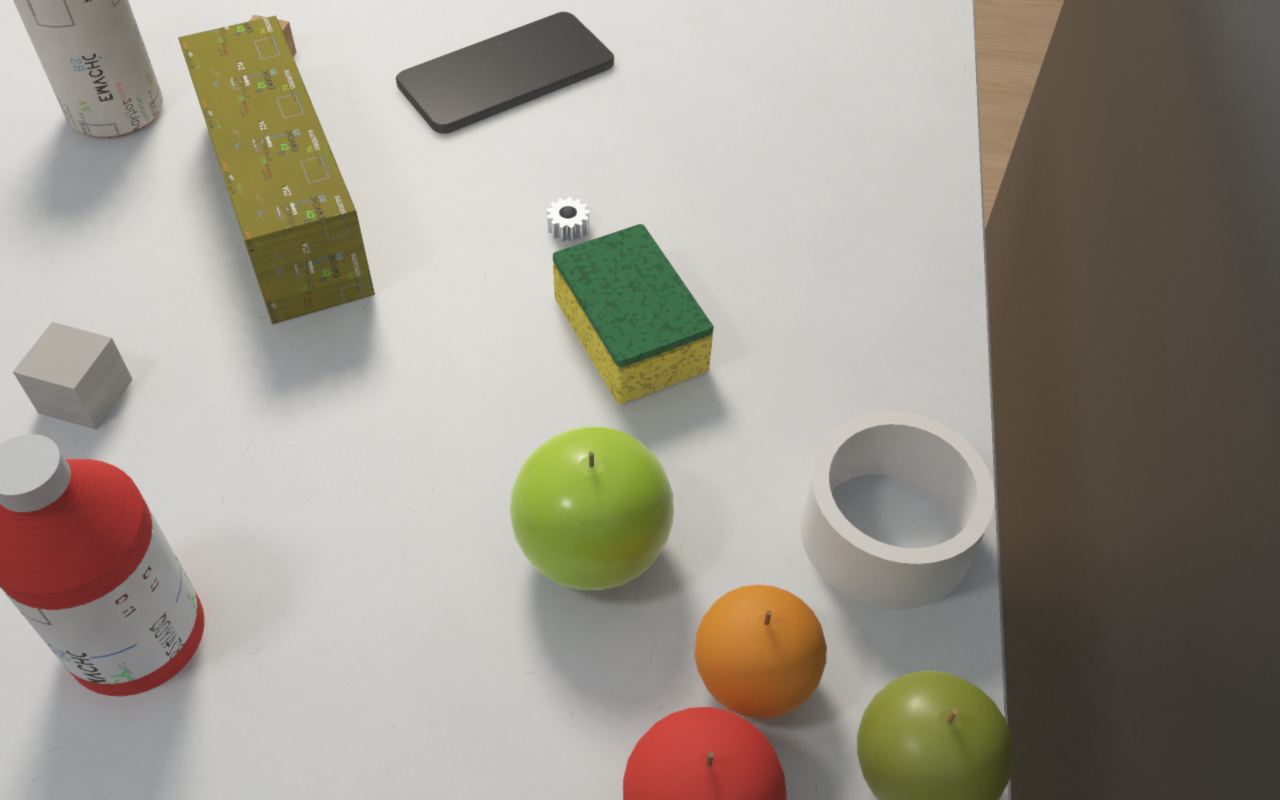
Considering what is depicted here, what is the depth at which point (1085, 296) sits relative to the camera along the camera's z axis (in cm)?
91.9

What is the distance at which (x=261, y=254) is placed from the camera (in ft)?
2.30

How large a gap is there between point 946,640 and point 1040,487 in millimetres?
388

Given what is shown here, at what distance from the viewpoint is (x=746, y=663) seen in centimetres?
56.2

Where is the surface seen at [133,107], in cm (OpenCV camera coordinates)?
(-34.4, -19.8, 83.2)

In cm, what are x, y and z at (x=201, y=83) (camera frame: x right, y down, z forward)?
(-27.5, -19.9, 77.0)

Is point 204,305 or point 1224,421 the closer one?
point 1224,421

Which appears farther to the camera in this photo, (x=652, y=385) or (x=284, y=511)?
(x=652, y=385)

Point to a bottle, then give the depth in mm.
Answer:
(93, 569), 521 mm

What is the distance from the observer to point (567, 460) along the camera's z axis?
1.968ft

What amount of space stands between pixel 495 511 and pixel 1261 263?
0.42 metres

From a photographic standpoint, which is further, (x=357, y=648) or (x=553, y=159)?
(x=553, y=159)

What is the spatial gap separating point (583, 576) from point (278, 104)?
0.37m

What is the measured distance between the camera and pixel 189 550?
25.64 inches

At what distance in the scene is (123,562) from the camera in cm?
53.2

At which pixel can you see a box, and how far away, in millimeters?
(278, 169), 724 millimeters

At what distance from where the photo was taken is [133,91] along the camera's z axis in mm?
825

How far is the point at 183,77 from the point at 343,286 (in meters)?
0.26

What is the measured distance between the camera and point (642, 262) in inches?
28.72
